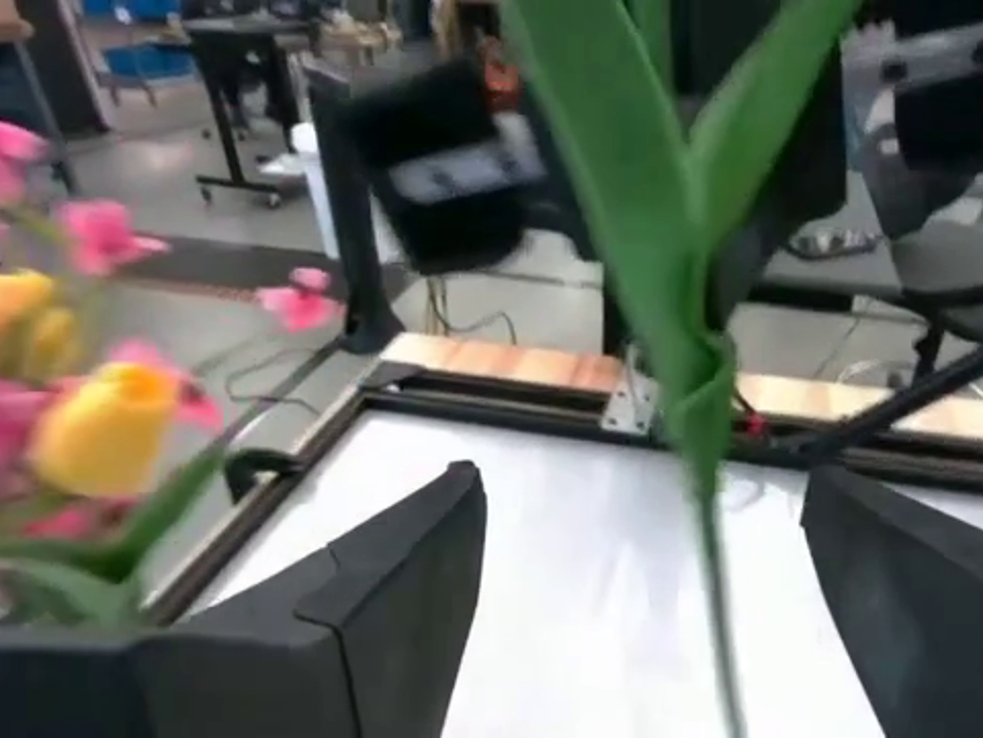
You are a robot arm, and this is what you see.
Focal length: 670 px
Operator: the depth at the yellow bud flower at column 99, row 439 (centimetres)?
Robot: The yellow bud flower at column 99, row 439 is at a depth of 19.8 centimeters.
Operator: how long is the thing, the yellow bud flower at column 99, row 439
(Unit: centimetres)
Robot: Measured along its longest side, the yellow bud flower at column 99, row 439 is about 4.5 centimeters.
